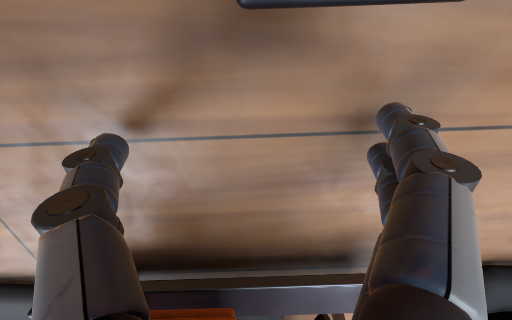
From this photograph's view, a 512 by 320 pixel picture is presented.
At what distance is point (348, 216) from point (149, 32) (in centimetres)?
17.5

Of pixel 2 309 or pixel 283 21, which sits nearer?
pixel 283 21

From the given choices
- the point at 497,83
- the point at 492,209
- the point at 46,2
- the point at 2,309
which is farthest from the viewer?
the point at 2,309

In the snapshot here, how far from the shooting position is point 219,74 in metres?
0.121

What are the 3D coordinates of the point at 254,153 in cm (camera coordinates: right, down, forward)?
(-0.1, -0.4, 14.8)

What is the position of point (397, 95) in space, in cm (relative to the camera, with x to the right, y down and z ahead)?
(7.8, -3.6, 12.9)

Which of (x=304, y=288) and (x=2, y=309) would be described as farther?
(x=2, y=309)

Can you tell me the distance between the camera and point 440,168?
6.7cm

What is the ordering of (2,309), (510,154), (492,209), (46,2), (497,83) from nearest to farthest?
(46,2), (497,83), (510,154), (492,209), (2,309)

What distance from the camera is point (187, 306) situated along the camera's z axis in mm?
189

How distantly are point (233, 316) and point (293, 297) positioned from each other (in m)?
0.055

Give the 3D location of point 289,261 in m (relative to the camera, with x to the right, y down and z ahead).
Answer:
(0.030, 0.092, 0.211)

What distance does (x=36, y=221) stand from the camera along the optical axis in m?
0.069

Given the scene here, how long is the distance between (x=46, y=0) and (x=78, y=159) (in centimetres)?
7.2

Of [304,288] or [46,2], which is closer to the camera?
[46,2]

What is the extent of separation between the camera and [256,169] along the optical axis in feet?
0.508

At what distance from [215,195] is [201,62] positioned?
89mm

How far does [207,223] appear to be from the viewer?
0.599 feet

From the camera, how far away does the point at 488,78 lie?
12.5cm

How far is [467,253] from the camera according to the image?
0.046 meters

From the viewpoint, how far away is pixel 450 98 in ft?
0.427

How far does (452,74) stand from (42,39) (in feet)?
0.678

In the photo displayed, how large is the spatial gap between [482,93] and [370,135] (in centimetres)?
6.1
